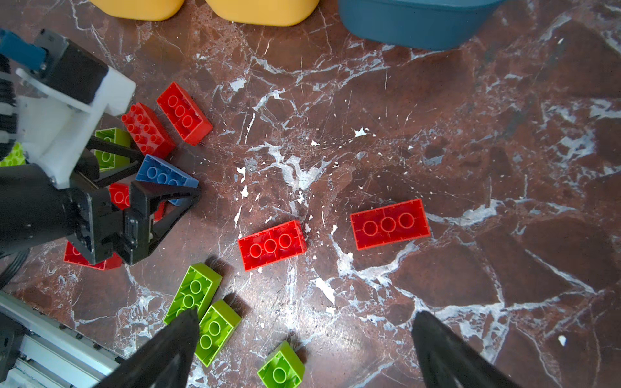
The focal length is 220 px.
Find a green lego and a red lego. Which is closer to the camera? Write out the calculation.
Green lego: pixel (201, 280), depth ≈ 23.4 cm
Red lego: pixel (397, 222), depth ≈ 19.9 cm
Depths: 19.9 < 23.4
Closer to the camera: red lego
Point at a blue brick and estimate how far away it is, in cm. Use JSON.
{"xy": [156, 171], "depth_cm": 25.2}
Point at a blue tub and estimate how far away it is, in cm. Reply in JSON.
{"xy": [428, 25], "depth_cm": 18.7}
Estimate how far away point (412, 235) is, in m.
0.20
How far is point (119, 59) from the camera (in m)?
0.31
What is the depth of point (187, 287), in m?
0.24
